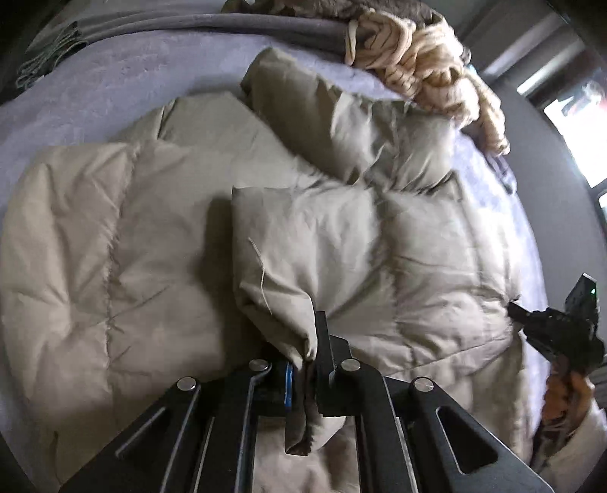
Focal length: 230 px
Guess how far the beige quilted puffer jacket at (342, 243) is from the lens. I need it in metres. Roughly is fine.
It's about 0.13 m away.
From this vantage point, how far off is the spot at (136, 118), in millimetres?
Estimated at 142 mm.
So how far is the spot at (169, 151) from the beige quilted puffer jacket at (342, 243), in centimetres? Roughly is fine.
Approximately 11 cm.
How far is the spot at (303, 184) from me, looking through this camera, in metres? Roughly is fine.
I'd say 0.15 m.
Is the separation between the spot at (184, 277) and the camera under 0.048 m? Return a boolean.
False
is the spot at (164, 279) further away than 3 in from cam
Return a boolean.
True
